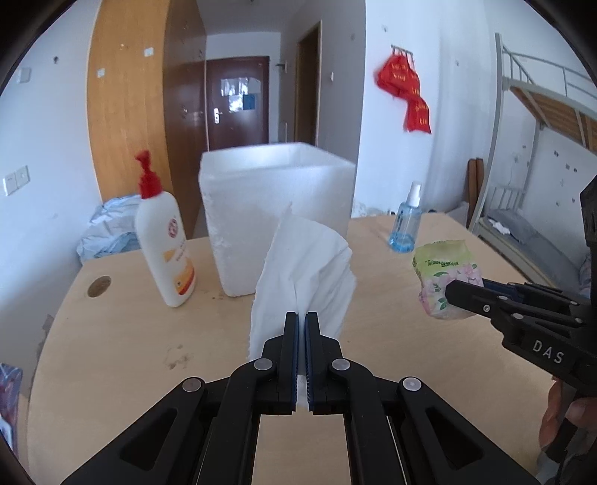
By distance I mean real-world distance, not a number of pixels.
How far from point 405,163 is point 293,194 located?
1.70 metres

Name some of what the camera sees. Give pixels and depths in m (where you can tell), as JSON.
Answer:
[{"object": "white foam box", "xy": [276, 209], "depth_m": 0.238}, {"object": "wooden table", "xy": [112, 336], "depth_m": 0.218}, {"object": "pack", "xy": [444, 276], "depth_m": 0.150}, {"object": "red pump", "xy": [164, 239], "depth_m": 0.225}, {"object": "bunk bed", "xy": [541, 112]}]

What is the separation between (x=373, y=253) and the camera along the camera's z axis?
15.11 inches

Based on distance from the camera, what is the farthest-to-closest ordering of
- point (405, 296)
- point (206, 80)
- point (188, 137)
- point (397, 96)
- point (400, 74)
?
point (206, 80), point (188, 137), point (397, 96), point (400, 74), point (405, 296)

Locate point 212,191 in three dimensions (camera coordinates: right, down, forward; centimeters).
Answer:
(-8.4, -6.5, 20.3)

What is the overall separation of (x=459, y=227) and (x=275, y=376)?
2.014 feet

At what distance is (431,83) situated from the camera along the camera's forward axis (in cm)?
115.9

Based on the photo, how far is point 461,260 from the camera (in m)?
0.15

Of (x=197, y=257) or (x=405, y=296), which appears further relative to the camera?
(x=197, y=257)

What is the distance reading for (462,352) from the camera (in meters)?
0.21

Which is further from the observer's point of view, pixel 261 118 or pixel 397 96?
pixel 261 118

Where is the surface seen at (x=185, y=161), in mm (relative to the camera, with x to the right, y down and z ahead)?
(-985, -842, 1672)

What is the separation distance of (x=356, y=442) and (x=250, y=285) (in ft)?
0.85

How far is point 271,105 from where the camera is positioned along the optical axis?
3.15m

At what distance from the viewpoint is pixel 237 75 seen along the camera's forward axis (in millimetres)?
2680

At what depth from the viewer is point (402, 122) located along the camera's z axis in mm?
1337

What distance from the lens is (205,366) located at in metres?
0.21

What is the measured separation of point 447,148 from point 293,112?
192.3 cm
